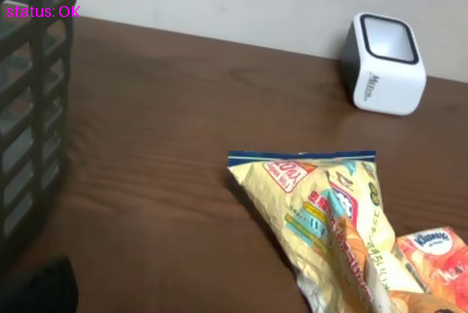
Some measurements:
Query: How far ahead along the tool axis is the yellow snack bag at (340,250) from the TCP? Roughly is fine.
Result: Approx. 126 mm
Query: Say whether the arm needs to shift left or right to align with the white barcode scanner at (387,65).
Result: Right
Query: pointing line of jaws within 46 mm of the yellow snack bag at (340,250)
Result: No
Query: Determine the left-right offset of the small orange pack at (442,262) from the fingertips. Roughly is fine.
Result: Right: 123 mm
